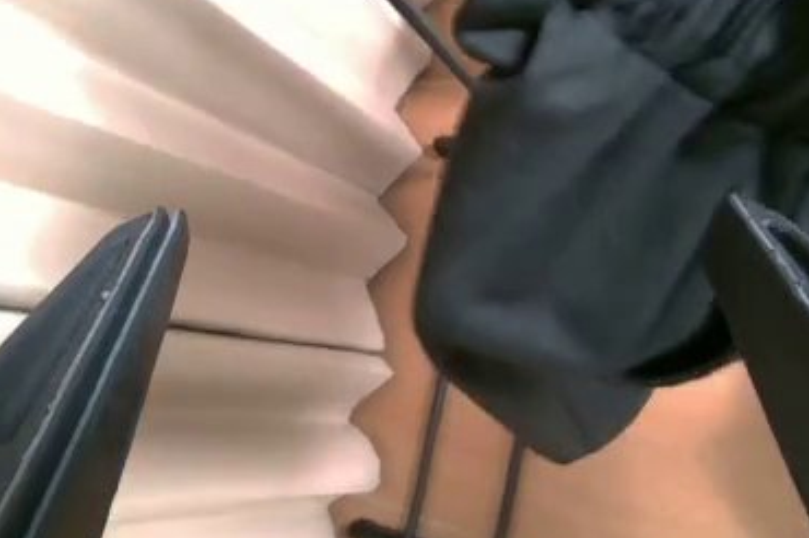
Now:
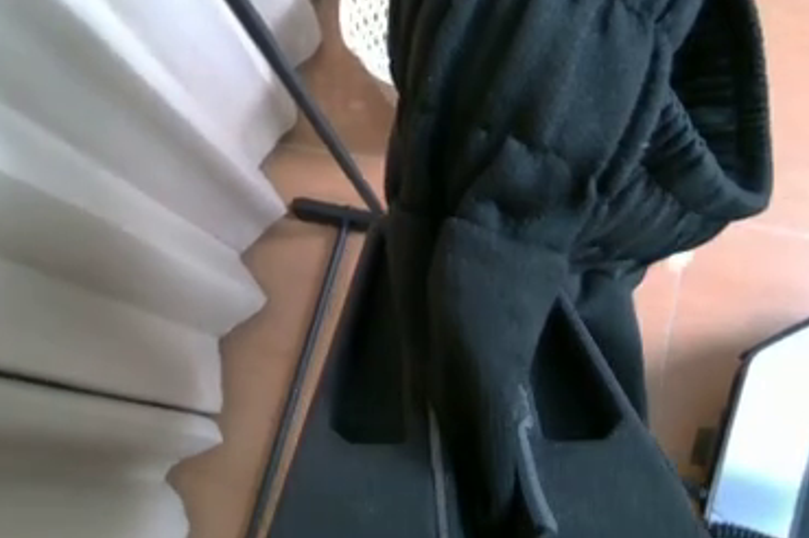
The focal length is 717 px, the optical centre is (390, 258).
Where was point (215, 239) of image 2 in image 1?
[353, 186]
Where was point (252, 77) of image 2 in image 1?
[384, 28]
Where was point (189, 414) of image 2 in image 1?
[356, 353]
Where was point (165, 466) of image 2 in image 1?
[346, 407]
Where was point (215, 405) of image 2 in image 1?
[378, 343]
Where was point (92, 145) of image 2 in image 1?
[238, 111]
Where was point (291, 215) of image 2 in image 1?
[432, 154]
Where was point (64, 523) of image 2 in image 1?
[256, 464]
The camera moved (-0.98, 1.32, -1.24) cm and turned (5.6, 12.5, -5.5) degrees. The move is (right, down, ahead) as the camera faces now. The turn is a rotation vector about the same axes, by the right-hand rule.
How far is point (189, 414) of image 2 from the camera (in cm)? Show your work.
Match in image 1: (356, 353)
Lens distortion: small
Corrected for the turn = (356, 353) rotated by (-5.6, -12.5, 5.5) degrees = (180, 419)
Shift in x = 180 - 189 = -9 px, too small to triangulate
Depth by eye: about 126.7 cm
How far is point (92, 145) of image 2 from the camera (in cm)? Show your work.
Match in image 1: (238, 111)
Lens distortion: small
Corrected for the turn = (238, 111) rotated by (-5.6, -12.5, 5.5) degrees = (81, 153)
Shift in x = 81 - 92 = -11 px
Pixels from centre = 81 - 390 = -309 px
Depth = (focal length * move right - pixels from centre * move ahead) / shift = (717 * (-0.98) - (-309) * (-1.24)) / (-11) = (-702.66 - 383.16) / (-11) = -1085.82 / (-11) = 98.7 cm
